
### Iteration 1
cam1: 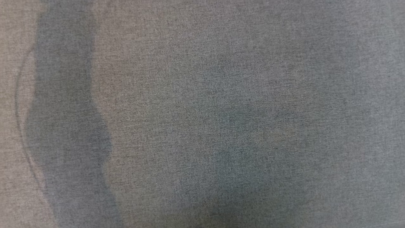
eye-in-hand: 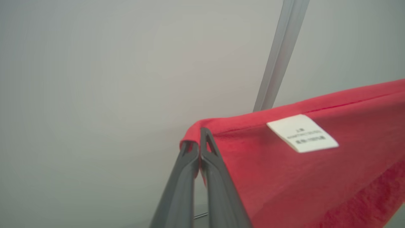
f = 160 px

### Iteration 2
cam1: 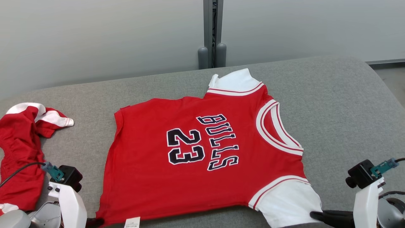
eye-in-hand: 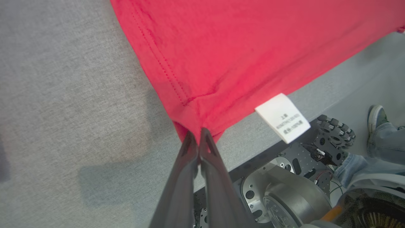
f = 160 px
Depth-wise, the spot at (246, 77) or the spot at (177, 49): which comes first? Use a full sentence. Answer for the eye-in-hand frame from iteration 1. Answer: Depth-wise, of the spot at (246, 77) and the spot at (177, 49), the nearer is the spot at (177, 49).
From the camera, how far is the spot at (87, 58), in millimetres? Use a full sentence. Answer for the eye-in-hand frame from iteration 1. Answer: The image puts the spot at (87, 58) at a depth of 236 millimetres.
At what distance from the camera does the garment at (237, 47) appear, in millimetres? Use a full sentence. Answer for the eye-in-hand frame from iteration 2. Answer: In camera coordinates, the garment at (237, 47) has a depth of 153 millimetres.
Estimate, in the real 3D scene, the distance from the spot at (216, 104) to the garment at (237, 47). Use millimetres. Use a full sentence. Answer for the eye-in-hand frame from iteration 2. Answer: The 3D distance between the spot at (216, 104) and the garment at (237, 47) comes to 61 millimetres.
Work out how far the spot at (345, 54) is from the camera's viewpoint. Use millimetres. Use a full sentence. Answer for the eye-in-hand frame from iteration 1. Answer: The camera is separated from the spot at (345, 54) by 416 millimetres.
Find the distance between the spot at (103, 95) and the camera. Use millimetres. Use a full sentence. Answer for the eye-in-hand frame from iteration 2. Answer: The estimated depth of the spot at (103, 95) from the camera is 132 millimetres.
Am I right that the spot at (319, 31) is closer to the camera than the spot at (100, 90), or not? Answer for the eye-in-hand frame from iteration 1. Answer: No
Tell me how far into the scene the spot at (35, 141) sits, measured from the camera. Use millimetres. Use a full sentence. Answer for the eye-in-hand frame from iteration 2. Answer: The distance from the camera to the spot at (35, 141) is 122 millimetres.
